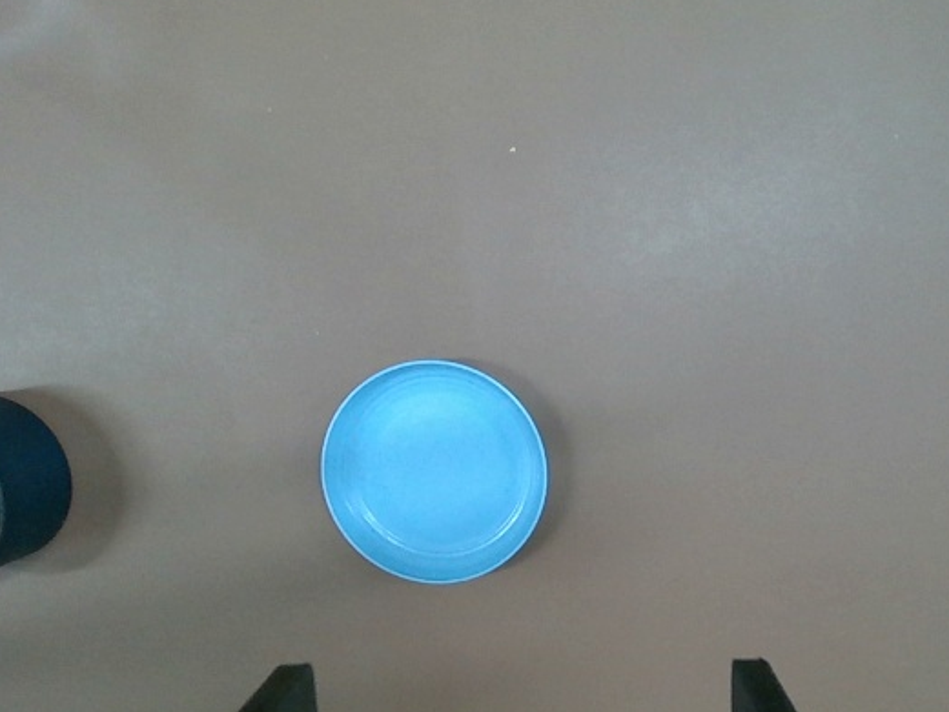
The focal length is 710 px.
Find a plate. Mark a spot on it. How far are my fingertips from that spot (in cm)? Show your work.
Where the fingertips would meet: at (524, 672), depth ≈ 16.4 cm
Plate: at (434, 472), depth ≈ 62.4 cm
Forward = object depth − fingertip depth = 62.4 − 16.4 = 46.0 cm
Right of the fingertips ≈ -11.0 cm
Down from the fingertips ≈ -1.0 cm
Straight-line distance = √(forward² + right² + down²) = √(46.0² + (-11.0)² + (-1.0)²) = 47.3 cm
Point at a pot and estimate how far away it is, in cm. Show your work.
Position in the image: (19, 505)
Edge pixels: (28, 408), (28, 556)
Size in pixels = 556 − 408 = 148 px
Actual size ≈ 13.2 cm
Depth = focal length × actual size / size in pixels = 710 × 13.2 / 148 = 63.3 cm
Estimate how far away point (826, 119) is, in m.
0.57
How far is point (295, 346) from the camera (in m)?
0.62
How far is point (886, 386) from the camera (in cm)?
60.0
